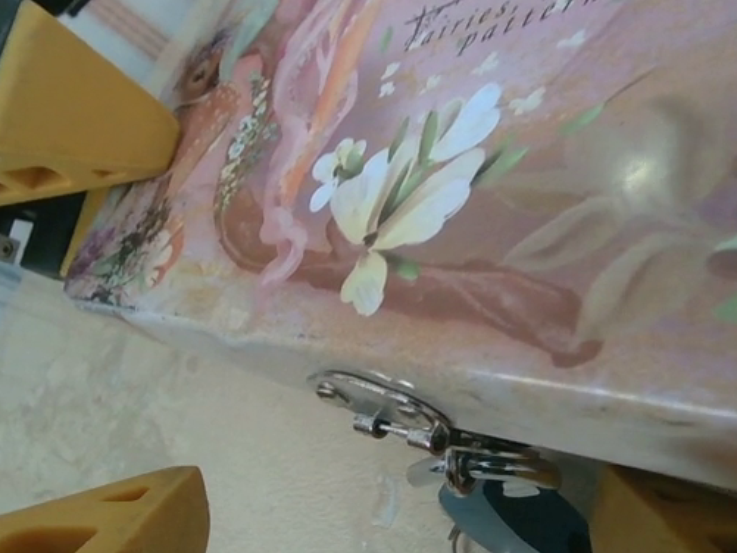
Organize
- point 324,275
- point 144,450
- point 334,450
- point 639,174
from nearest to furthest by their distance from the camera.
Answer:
point 639,174
point 324,275
point 334,450
point 144,450

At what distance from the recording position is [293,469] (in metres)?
0.192

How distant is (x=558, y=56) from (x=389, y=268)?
0.110ft

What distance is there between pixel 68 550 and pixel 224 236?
0.054 meters

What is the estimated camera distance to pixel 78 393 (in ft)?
1.154

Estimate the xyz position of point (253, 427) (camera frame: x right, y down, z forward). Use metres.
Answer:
(-0.043, 0.057, 0.218)

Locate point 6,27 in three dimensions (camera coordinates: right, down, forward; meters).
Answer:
(-0.076, -0.053, 0.126)

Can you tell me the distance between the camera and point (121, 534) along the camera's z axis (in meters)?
0.071

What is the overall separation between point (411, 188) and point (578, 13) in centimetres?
3.0

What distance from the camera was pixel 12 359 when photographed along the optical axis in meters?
0.486

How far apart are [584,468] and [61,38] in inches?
5.82

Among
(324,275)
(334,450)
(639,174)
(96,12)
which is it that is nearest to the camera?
(639,174)

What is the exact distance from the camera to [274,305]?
8.7 centimetres

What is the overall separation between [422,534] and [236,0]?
0.528ft

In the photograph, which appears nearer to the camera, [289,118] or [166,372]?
[289,118]

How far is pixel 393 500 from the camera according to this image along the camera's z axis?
15.9 centimetres

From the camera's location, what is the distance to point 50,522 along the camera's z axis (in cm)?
7.5

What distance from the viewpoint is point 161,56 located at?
2.210 ft

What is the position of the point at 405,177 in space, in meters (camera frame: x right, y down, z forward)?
(0.005, -0.014, 0.079)

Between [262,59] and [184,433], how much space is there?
0.170 metres

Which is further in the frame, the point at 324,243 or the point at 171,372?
the point at 171,372

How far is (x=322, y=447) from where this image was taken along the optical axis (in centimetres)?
18.8

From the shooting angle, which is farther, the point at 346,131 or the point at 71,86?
the point at 71,86
